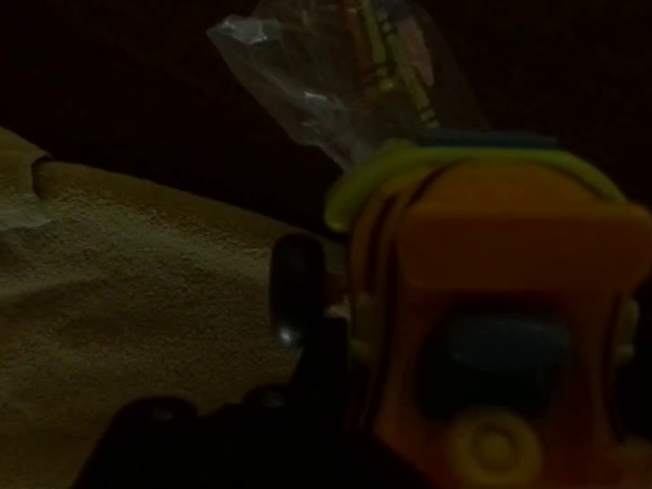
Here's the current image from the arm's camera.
the tan towel at (65, 332)/the point at (460, 105) farther from lens - The tan towel at (65, 332)
depth to the point at (181, 250) - 43.2 cm
camera-to-point at (149, 88) distance - 41.7 cm
direct distance the tan towel at (65, 332)–the point at (149, 88) - 19.5 cm
closer to viewer the point at (60, 128) vs the point at (620, 79) - The point at (620, 79)
camera range to the point at (37, 349) - 50.2 cm
depth reading for the point at (20, 322) - 49.9 cm
Euclidean the point at (620, 79)–the point at (37, 349) - 43.7 cm
